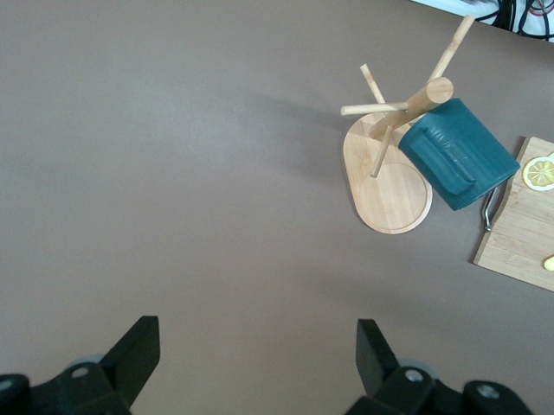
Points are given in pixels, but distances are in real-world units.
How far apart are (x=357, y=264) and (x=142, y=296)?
42.3 centimetres

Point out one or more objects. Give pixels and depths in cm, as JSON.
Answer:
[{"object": "cup", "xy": [457, 152], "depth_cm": 33.3}]

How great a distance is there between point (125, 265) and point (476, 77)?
737mm

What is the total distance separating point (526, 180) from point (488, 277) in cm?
18.3

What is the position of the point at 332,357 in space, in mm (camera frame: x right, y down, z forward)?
(102, 282, 644)

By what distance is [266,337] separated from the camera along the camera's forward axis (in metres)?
0.65

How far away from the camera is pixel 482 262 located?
0.60 meters

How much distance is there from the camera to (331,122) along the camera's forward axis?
60.7 cm

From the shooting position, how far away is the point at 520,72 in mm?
578

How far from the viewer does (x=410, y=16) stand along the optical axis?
58.3 cm

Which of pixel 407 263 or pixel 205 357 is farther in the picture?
pixel 205 357

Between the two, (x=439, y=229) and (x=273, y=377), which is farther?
(x=273, y=377)

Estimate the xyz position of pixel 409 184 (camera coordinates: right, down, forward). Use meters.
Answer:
(0.233, -0.048, 0.599)

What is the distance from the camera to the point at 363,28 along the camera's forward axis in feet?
1.94

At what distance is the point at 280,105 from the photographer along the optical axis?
2.003ft

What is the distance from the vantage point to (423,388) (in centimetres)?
9.8

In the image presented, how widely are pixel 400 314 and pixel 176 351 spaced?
44.3cm
